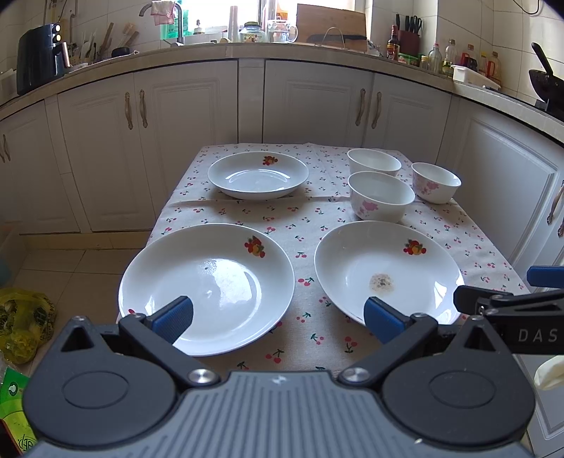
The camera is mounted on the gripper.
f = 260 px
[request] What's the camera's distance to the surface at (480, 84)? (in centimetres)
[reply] about 72.4 cm
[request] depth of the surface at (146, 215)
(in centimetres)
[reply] about 101.8 cm
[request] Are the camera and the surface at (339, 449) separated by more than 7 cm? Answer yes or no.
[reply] no
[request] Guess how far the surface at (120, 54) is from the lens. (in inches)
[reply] about 35.3 in
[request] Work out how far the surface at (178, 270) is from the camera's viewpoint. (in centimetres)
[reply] about 28.9 cm
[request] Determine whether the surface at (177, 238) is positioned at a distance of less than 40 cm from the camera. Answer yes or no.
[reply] yes
